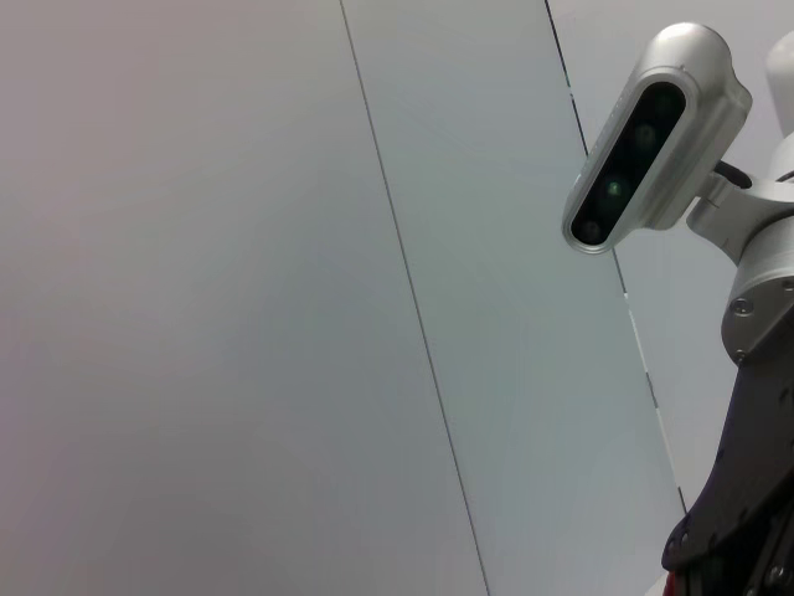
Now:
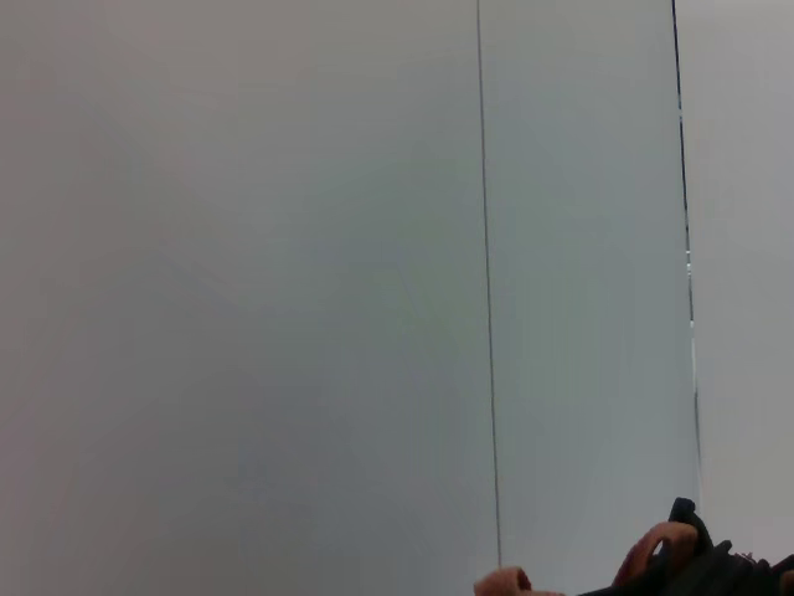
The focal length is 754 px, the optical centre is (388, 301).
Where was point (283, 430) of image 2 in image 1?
[230, 521]
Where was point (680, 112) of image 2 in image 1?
[570, 102]
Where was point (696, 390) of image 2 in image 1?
[647, 369]
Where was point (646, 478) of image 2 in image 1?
[618, 469]
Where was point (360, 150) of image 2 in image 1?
[253, 210]
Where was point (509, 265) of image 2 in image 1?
[434, 290]
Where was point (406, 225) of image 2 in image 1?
[319, 275]
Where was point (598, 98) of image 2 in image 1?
[487, 106]
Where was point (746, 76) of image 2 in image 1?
[625, 55]
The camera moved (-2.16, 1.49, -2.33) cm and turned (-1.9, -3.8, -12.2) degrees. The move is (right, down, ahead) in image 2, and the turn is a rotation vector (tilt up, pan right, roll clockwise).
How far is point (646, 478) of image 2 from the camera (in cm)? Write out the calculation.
Match in image 1: (618, 469)
Lens distortion: small
Corrected for the turn = (618, 469) rotated by (1.9, 3.8, 12.2) degrees = (632, 497)
Shift in y = 497 − 478 = 19 px
Pixels from centre = 497 − 301 = 196 px
Depth = (focal length × move down − pixels from centre × move ahead) / shift = (754 × 1.49 − 196 × (-2.33)) / 19 = (1123.46 − (-456.68)) / 19 = 1580.14 / 19 = 83.2 cm
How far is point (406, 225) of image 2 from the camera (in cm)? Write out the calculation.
Match in image 1: (319, 275)
Lens distortion: small
Corrected for the turn = (319, 275) rotated by (1.9, 3.8, 12.2) degrees = (378, 242)
Shift in x = 378 − 406 = -28 px
Pixels from centre = 378 − 388 = -10 px
Depth = (focal length × move right − pixels from centre × move ahead) / shift = (754 × (-2.16) − (-10) × (-2.33)) / (-28) = (-1628.64 − 23.3) / (-28) = -1651.94 / (-28) = 59.0 cm
